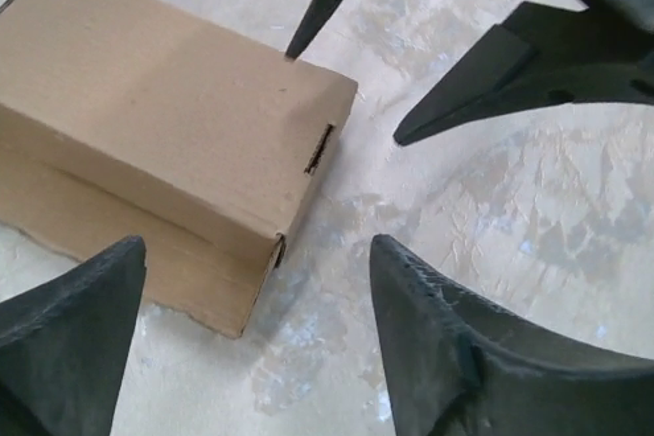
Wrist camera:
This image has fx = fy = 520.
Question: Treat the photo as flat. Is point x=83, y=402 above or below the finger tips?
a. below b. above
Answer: a

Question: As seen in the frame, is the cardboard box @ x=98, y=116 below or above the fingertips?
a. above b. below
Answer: a

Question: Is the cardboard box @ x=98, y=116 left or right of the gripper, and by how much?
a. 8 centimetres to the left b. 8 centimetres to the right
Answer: a

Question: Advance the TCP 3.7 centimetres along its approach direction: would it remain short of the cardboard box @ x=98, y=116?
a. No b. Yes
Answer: b

